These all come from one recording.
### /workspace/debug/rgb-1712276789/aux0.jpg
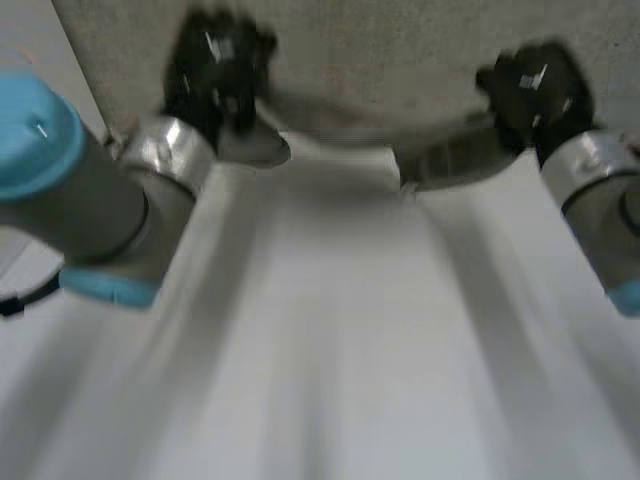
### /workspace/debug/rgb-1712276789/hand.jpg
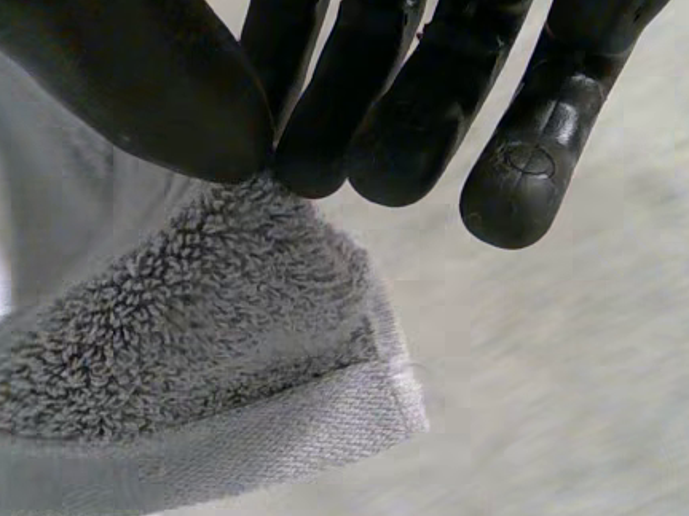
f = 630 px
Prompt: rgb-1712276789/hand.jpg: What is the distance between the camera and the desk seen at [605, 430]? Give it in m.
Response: 0.561 m

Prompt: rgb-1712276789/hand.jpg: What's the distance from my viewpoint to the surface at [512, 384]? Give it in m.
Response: 0.574 m

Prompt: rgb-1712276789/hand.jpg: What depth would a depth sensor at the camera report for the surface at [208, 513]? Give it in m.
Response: 0.593 m

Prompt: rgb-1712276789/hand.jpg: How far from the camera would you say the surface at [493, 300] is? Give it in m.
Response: 0.584 m

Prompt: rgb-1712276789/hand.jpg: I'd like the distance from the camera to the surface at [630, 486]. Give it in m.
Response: 0.554 m

